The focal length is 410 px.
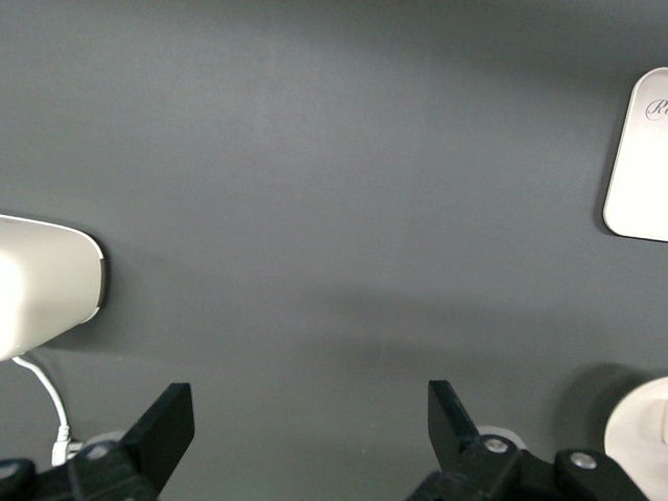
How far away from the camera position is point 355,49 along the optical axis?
1.698 feet

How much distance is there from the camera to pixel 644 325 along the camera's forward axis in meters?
0.590

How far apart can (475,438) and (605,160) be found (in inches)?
22.56

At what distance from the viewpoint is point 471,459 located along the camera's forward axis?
0.100 m

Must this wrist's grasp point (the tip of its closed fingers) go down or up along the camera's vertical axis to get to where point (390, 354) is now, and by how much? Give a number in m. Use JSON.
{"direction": "down", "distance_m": 0.083}

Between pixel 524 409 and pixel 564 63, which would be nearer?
pixel 564 63

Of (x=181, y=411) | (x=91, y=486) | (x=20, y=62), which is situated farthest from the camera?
(x=20, y=62)

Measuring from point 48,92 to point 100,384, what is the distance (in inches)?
16.19

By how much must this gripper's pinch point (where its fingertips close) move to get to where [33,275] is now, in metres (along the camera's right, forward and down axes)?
(-0.306, 0.254, -0.041)

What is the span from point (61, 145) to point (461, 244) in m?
0.558

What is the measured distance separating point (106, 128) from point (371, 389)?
0.516 metres

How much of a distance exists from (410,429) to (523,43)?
0.563 meters

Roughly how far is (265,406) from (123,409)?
21.3 cm

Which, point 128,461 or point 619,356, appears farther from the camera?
point 619,356

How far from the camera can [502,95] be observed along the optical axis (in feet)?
1.737

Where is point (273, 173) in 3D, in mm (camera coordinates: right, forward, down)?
(-85, 544, -109)

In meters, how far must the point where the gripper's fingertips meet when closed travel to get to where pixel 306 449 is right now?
0.513

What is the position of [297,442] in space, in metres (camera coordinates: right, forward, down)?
(-0.060, 0.616, 0.286)

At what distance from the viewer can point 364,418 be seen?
0.610 metres

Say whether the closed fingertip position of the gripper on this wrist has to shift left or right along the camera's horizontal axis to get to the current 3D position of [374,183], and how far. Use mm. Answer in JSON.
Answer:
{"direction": "right", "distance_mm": 60}

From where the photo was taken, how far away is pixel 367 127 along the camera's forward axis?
0.535 m

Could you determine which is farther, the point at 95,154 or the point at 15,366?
the point at 15,366

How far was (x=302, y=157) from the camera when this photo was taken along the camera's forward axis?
21.29 inches

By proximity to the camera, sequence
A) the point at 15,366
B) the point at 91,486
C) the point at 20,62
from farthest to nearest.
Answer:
1. the point at 15,366
2. the point at 20,62
3. the point at 91,486

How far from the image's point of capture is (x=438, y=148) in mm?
541

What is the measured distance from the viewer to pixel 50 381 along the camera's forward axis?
592mm

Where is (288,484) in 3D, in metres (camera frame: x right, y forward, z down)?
(-0.076, 0.629, 0.360)
